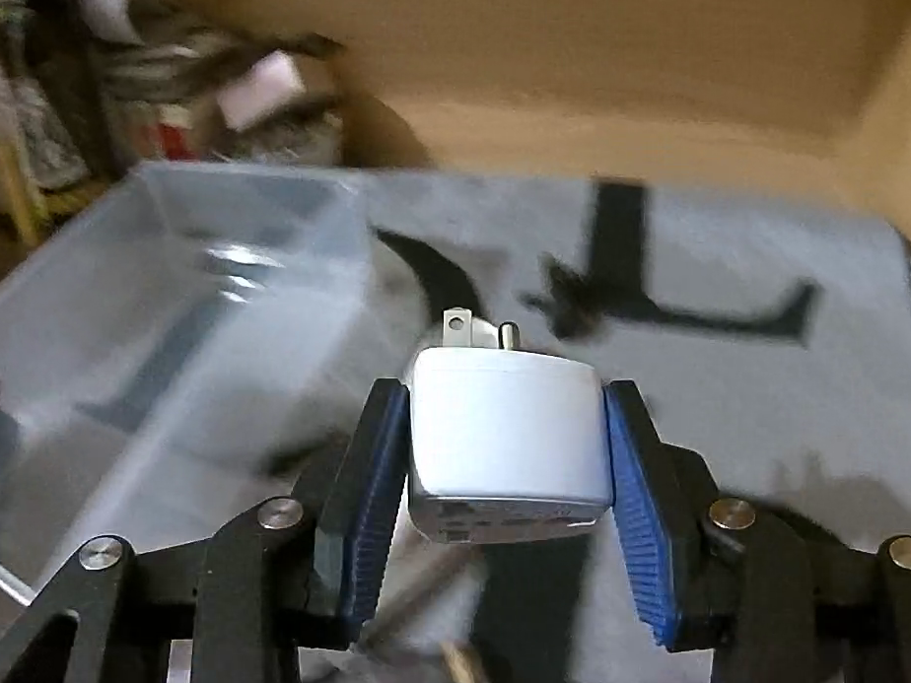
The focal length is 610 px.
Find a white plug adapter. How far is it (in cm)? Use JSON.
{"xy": [507, 437], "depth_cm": 10.1}
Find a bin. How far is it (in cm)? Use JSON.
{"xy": [191, 308], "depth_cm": 34.1}
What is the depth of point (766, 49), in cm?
41.3
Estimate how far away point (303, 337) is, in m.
0.32
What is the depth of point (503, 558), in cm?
21.2
